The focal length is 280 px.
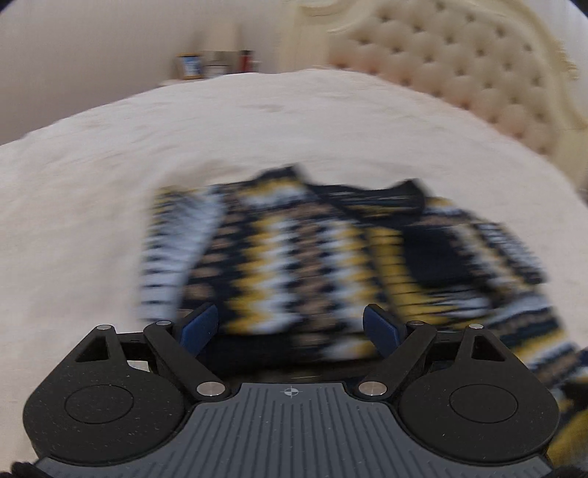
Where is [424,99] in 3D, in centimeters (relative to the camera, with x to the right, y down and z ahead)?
(49.2, -54.1, 81.5)

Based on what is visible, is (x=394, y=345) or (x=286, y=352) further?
(x=286, y=352)

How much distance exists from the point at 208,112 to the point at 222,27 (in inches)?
43.09

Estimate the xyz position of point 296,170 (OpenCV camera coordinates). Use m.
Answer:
(0.007, -0.093, 0.324)

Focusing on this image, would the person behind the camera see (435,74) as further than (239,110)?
Yes

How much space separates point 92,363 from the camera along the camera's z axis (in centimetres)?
6.0

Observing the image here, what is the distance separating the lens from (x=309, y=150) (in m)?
0.38

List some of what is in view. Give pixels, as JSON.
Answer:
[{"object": "sweater", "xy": [294, 257]}]

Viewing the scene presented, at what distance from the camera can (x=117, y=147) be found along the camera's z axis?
1.020 feet

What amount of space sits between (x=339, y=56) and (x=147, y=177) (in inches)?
46.17

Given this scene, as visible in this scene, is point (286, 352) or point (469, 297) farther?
point (469, 297)

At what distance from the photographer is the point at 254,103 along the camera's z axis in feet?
1.72

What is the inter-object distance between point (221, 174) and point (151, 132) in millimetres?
176

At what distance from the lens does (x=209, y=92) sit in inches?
21.94

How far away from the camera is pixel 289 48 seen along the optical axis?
108.7 cm

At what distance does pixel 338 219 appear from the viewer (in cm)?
25.6

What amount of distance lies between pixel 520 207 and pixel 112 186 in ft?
2.37

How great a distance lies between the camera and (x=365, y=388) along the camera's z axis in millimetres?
61
